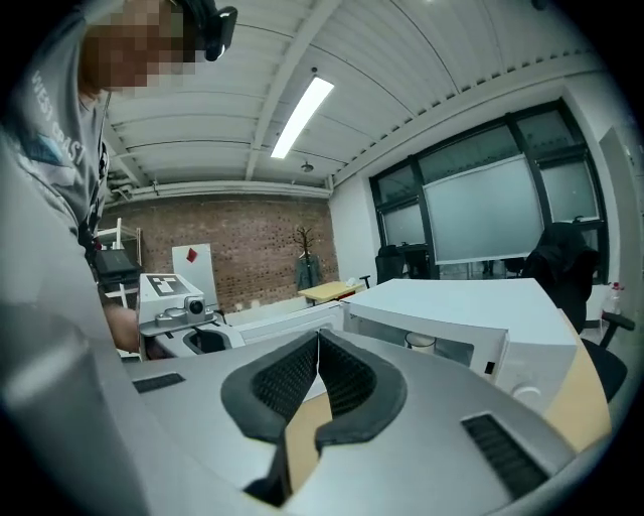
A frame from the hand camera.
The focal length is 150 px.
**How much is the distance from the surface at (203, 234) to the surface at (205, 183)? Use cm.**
Roughly 87.6 cm.

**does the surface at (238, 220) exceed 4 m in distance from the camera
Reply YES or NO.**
NO.

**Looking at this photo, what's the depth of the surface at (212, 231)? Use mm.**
Roughly 2419 mm.

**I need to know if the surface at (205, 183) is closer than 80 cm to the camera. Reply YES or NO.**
NO.

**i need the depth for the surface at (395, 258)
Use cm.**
Roughly 227.5 cm.

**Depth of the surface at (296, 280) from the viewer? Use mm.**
Roughly 3162 mm.

